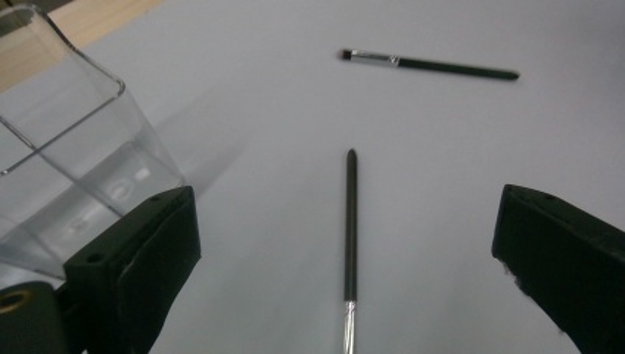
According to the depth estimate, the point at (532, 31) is 299 mm from the camera.
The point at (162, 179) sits 193 mm from the camera.
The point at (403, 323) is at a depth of 175 mm.
